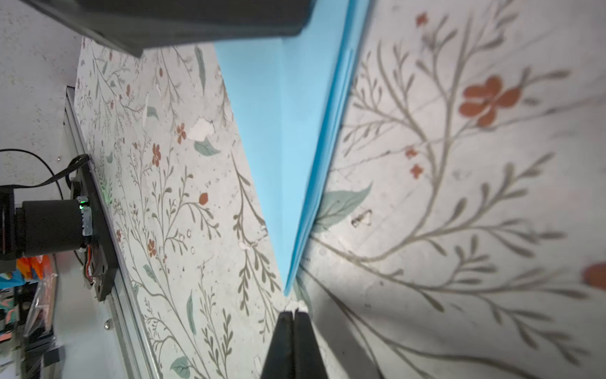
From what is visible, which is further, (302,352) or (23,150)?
(23,150)

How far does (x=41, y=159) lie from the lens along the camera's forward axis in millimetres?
444

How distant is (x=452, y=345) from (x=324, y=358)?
51 millimetres

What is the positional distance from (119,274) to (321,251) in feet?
0.904

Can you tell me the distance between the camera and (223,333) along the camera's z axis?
142 millimetres

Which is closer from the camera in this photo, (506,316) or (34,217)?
(506,316)

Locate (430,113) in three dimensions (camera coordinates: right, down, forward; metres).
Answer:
(0.040, -0.022, 0.076)

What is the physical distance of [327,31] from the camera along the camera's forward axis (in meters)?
0.095

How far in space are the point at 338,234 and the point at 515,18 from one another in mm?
79

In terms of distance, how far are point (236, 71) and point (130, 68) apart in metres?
0.182

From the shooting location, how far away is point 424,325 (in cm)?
7.7

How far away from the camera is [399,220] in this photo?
0.082 metres

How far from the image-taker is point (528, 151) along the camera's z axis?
2.48 inches

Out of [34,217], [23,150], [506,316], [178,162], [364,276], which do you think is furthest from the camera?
[23,150]

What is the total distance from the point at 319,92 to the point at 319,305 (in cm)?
8.3

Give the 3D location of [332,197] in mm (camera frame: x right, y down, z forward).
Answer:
(12, 3, 97)

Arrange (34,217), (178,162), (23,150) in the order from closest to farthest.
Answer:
(178,162), (34,217), (23,150)

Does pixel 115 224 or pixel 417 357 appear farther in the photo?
pixel 115 224

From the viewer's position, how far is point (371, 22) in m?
0.087

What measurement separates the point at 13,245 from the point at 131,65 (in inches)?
8.40

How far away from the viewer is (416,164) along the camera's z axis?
0.079 m

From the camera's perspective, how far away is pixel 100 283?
0.882 ft

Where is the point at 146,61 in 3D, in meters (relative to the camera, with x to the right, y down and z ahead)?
(-0.143, -0.109, 0.213)
